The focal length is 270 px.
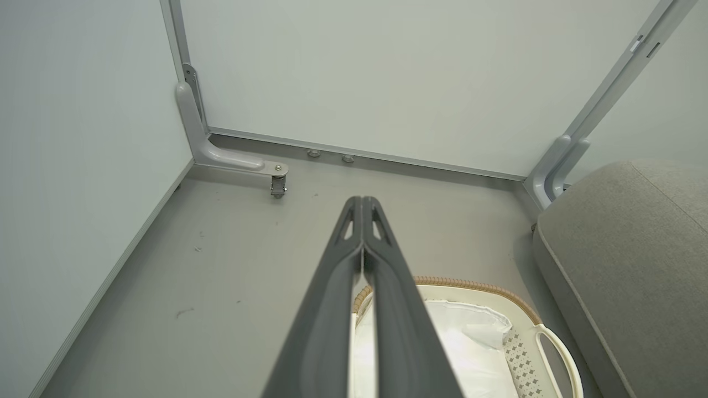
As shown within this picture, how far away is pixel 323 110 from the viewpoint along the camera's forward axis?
704mm

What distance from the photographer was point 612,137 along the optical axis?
28.99 inches

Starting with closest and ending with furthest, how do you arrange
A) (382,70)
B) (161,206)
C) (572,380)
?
1. (572,380)
2. (161,206)
3. (382,70)

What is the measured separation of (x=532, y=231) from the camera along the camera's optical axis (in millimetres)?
797

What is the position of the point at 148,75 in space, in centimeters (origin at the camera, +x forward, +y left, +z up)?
(44.1, 34.9, 23.0)

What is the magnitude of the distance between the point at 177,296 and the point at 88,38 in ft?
1.390

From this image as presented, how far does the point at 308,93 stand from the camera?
2.208 ft

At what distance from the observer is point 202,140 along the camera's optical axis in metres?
0.619

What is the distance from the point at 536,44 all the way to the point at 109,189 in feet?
2.829

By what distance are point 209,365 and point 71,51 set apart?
47.5cm

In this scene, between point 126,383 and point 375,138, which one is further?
point 375,138

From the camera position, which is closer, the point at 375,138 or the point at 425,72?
the point at 425,72

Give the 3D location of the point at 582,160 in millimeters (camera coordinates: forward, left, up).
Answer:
(798, -692, 154)

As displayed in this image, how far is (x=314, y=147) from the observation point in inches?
31.07

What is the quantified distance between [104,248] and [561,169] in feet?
3.611

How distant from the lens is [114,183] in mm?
395

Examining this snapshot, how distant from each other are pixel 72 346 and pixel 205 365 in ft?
0.709

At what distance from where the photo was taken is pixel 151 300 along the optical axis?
1.606 ft

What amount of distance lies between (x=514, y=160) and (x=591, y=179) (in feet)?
0.938

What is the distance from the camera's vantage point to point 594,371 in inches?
18.44

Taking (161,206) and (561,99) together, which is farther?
(561,99)

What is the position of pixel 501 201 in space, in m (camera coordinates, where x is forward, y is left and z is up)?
(0.884, -0.485, 0.032)

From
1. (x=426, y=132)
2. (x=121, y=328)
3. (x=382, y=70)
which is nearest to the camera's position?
(x=121, y=328)
